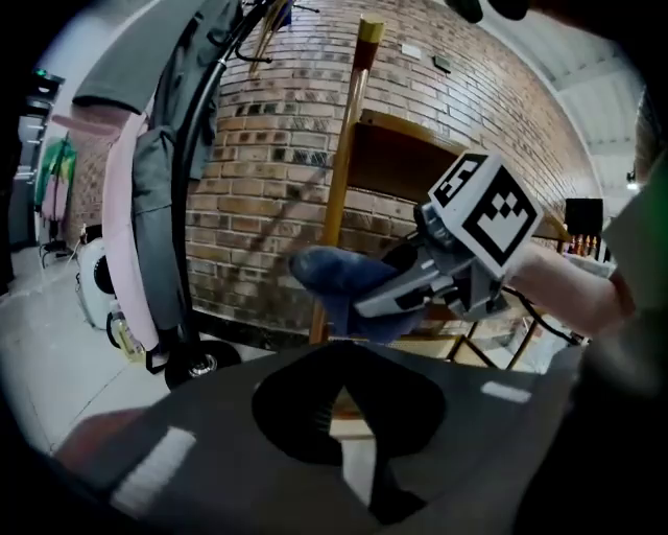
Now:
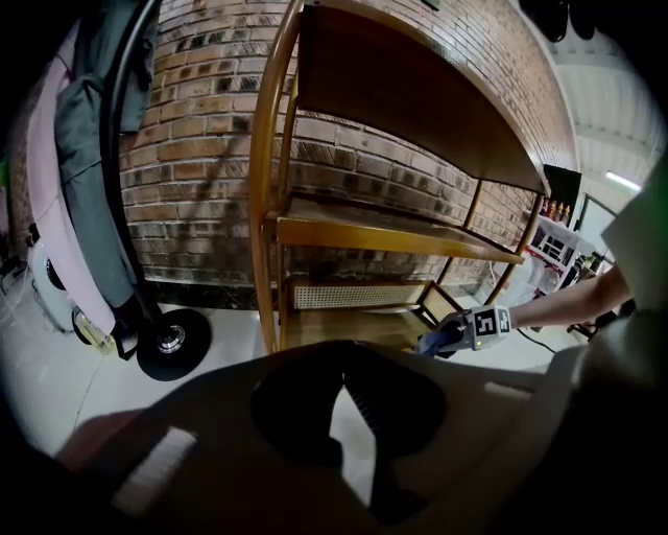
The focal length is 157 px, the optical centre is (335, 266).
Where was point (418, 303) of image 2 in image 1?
[448, 358]
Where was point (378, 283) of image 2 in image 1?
[408, 338]
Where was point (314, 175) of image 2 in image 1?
[354, 239]
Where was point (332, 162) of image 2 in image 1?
[370, 228]
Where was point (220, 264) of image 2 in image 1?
[262, 308]
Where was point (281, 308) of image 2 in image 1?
hidden
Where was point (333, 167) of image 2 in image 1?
[370, 233]
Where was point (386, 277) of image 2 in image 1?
[417, 331]
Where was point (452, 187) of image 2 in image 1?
hidden
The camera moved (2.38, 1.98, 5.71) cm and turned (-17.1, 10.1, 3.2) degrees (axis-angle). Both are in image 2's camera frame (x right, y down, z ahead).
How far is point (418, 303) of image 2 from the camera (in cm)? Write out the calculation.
Match in image 1: (448, 358)
Lens distortion: too large to triangulate
Estimated depth ≈ 72.5 cm
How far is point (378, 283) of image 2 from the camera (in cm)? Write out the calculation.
Match in image 1: (408, 338)
Lens distortion: too large to triangulate
Estimated depth ≈ 60.0 cm
